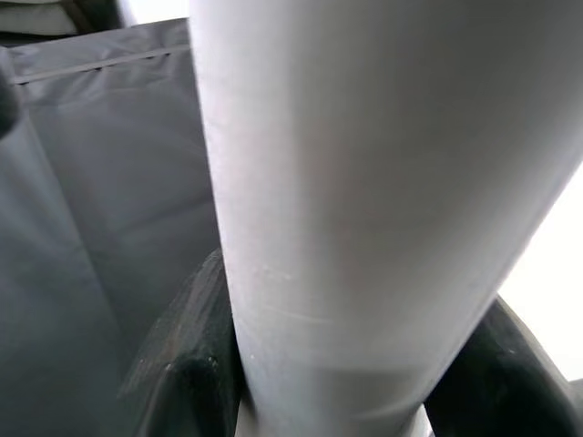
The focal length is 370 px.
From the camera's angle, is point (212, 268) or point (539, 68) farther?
point (212, 268)

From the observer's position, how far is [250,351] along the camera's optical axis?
6.2cm

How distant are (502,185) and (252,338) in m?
0.044

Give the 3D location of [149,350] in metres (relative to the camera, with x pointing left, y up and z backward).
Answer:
(0.023, -0.022, -0.059)

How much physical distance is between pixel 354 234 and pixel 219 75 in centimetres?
2.9

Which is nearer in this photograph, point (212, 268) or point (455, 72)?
point (455, 72)

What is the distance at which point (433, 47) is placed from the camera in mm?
41

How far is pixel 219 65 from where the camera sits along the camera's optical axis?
1.86 inches

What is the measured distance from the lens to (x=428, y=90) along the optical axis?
0.043m

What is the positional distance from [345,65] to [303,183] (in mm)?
16

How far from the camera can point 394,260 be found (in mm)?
55

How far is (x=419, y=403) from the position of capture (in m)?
0.064

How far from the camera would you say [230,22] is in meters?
0.042

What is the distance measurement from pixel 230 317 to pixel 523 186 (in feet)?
0.161

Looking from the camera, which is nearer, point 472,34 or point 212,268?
point 472,34

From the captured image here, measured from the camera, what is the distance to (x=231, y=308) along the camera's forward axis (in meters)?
0.065

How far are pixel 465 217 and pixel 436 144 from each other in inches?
0.47

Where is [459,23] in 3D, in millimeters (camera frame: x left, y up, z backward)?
(-18, 20, -39)

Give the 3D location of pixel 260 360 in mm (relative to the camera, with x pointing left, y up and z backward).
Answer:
(5, -24, -61)

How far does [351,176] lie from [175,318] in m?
0.039

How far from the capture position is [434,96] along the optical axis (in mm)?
44
